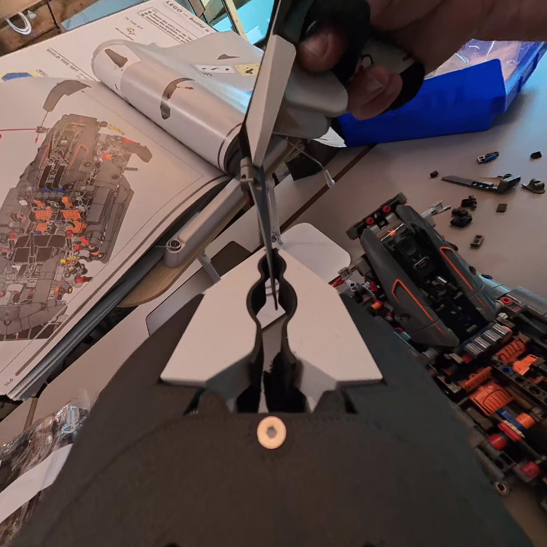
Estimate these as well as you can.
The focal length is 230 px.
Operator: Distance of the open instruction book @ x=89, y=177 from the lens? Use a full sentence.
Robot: The open instruction book @ x=89, y=177 sits 19.7 cm from the camera.
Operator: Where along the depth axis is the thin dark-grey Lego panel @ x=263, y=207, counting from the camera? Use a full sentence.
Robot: From the lens, the thin dark-grey Lego panel @ x=263, y=207 is about 13.3 cm away.
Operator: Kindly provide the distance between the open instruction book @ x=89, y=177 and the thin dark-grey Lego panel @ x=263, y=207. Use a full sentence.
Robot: The open instruction book @ x=89, y=177 and the thin dark-grey Lego panel @ x=263, y=207 are 17.1 cm apart.
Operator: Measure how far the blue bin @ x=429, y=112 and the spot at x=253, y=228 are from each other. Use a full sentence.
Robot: In the real scene, the blue bin @ x=429, y=112 and the spot at x=253, y=228 are separated by 39.0 cm, point to point.
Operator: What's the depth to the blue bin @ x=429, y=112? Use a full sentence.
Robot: In camera coordinates, the blue bin @ x=429, y=112 has a depth of 40.7 cm.
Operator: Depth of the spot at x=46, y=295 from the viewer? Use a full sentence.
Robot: From the viewpoint of this photo, the spot at x=46, y=295 is 17.3 cm away.
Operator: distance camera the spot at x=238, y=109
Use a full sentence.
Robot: The camera sees the spot at x=238, y=109 at a depth of 21.7 cm.
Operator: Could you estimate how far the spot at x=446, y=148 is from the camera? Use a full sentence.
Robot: As far as I can tell, the spot at x=446, y=148 is 40.2 cm from the camera.
